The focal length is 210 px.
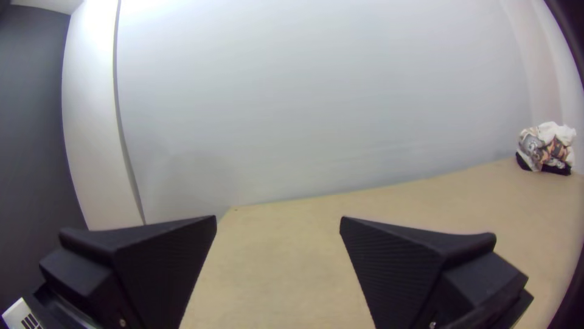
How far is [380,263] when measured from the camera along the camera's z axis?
2.72 inches

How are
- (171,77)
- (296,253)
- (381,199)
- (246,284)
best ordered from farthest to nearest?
(171,77)
(381,199)
(296,253)
(246,284)

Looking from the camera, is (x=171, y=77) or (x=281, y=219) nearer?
(x=281, y=219)

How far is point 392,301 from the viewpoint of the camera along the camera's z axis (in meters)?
0.058

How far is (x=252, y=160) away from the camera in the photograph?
57.6 centimetres

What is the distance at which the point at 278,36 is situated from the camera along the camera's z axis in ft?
1.580

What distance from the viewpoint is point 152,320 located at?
1.84 inches

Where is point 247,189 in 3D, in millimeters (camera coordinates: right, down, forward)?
(-84, 59, 595)

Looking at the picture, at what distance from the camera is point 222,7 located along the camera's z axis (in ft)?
1.494

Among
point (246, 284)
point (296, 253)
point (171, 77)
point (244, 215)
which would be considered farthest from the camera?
point (171, 77)

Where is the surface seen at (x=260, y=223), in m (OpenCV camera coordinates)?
(-0.034, 0.108, 0.399)

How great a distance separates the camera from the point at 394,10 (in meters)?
0.424

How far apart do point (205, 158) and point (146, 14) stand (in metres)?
0.548

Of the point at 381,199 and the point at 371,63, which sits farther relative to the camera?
the point at 371,63

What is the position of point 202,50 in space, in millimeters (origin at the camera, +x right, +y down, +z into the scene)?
(-210, -333, 498)

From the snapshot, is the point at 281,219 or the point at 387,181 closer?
the point at 281,219

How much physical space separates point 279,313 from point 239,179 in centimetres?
43.7

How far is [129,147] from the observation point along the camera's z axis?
59.7 centimetres

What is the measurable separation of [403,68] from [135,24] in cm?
86.9

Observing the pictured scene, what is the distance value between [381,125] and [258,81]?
358 millimetres

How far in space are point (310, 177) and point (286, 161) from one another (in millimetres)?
79

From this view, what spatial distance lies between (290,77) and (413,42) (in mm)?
408

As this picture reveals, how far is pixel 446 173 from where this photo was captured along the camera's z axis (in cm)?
42.9
